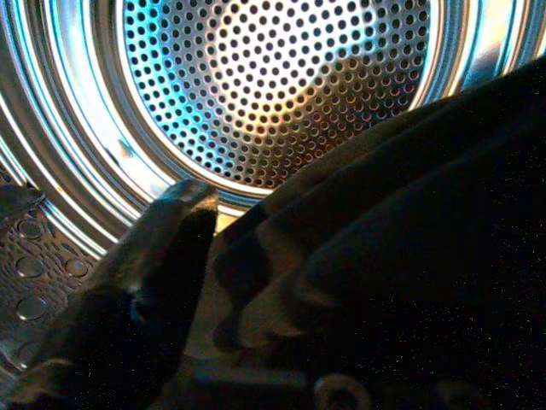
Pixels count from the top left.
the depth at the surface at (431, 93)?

~34.6 cm.

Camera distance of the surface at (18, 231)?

~34.7 cm.

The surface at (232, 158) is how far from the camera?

~41.5 cm.

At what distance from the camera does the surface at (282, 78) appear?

~37.4 cm.

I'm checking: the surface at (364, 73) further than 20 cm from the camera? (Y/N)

Y.

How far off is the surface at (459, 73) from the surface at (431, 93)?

~3.0 cm.

